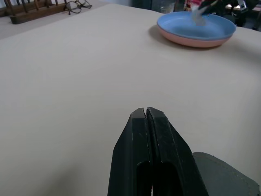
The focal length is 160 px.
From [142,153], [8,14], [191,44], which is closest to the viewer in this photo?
[142,153]

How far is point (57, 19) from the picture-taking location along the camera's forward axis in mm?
481

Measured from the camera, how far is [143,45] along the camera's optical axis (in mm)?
366

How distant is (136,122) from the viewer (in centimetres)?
7.5

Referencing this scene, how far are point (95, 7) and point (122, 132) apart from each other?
635 millimetres

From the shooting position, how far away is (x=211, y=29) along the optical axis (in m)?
0.415

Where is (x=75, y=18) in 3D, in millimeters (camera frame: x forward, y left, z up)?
(495, 171, 248)

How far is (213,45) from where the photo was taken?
0.346m

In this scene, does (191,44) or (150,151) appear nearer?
(150,151)

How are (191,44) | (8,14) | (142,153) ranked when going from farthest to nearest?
1. (8,14)
2. (191,44)
3. (142,153)

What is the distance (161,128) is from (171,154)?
0.045 feet

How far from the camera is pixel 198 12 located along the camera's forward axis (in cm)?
36.6

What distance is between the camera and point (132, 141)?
0.211 feet

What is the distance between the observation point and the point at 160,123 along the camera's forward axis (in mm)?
75

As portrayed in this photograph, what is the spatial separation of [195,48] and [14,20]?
482 millimetres

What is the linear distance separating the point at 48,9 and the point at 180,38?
16.93 inches

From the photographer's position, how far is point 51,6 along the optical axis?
1.734 feet

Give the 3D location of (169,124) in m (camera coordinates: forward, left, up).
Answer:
(0.075, -0.018, -0.012)

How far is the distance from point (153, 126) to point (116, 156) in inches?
0.83

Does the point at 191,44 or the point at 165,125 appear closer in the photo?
the point at 165,125

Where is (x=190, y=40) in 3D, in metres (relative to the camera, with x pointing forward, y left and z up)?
(0.340, -0.125, 0.122)

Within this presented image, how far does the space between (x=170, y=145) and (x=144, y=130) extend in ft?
0.041

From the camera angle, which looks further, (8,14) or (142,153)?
(8,14)
